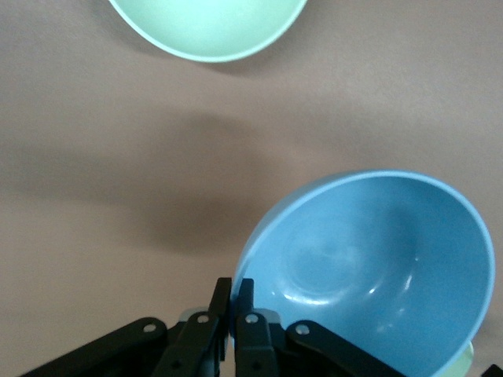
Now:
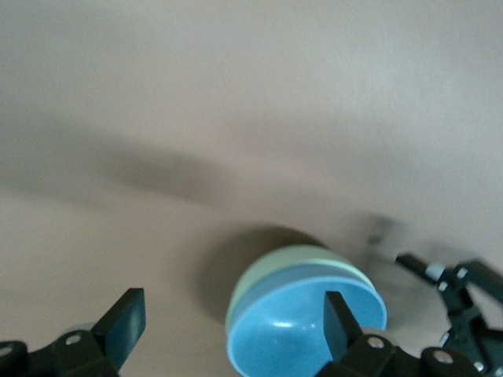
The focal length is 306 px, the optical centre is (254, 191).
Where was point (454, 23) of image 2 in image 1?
out of view
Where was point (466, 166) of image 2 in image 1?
out of view
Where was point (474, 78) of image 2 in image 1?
out of view
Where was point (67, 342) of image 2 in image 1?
on the gripper
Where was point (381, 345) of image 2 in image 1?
on the gripper
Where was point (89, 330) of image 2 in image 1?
on the gripper
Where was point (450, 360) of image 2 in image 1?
on the gripper
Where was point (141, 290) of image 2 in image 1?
on the gripper
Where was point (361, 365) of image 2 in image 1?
on the gripper
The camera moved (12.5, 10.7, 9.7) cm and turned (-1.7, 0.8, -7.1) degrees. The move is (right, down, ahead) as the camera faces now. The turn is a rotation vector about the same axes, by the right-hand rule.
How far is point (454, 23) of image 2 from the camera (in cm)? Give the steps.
Same point in image 1: out of view, so can't triangulate
Depth ≈ 21.9 cm
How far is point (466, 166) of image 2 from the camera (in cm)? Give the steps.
Same point in image 1: out of view, so can't triangulate
Depth ≈ 27.0 cm
